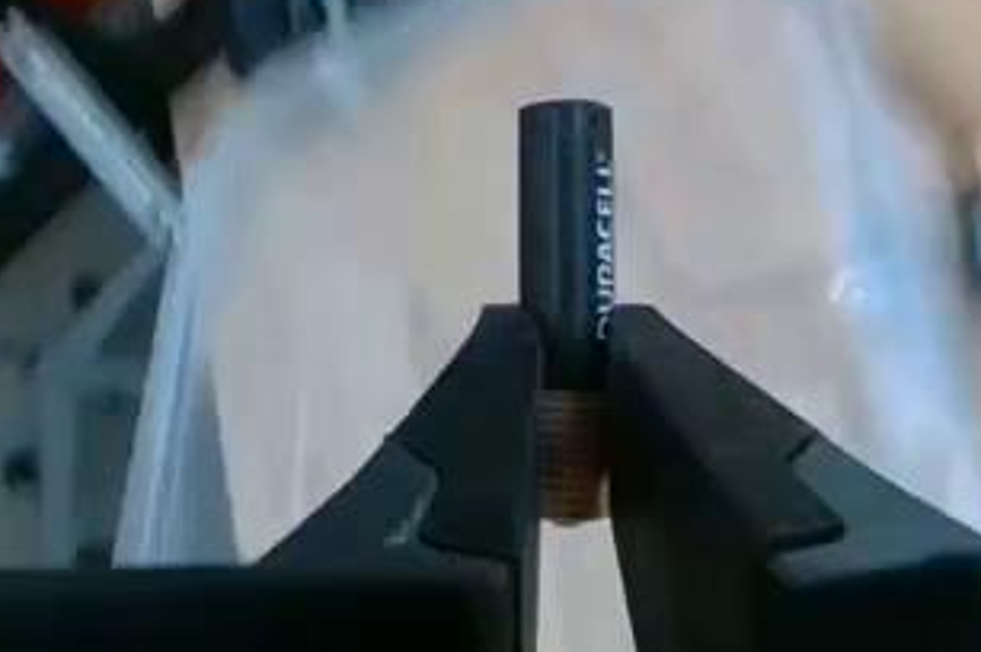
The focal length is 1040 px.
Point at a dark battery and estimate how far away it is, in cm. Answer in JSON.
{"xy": [563, 222], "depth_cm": 10.0}
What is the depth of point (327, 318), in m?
0.464
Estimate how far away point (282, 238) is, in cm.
51.3
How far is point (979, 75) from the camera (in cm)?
32.3
